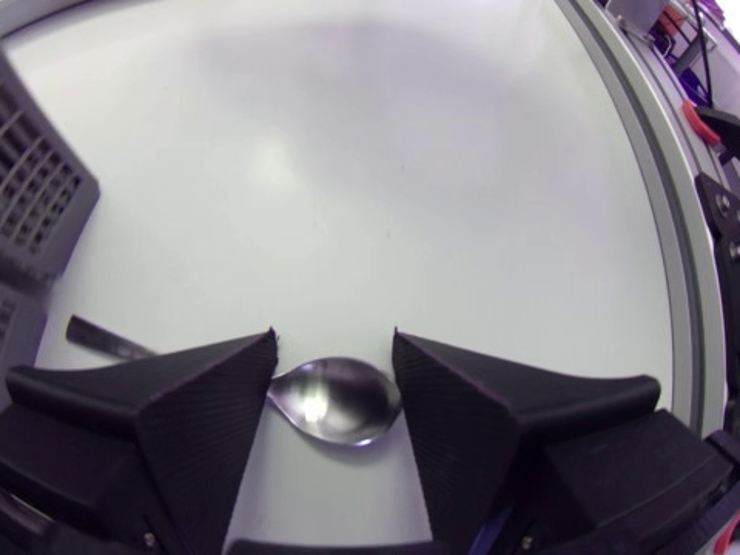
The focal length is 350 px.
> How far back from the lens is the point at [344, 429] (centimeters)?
10.0 centimetres
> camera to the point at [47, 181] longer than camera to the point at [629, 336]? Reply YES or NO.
NO
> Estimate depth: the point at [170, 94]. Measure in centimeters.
13.9 centimetres
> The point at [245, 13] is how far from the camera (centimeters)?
16.4 centimetres
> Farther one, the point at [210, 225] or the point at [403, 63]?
the point at [403, 63]
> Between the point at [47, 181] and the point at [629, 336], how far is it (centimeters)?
26.4 centimetres
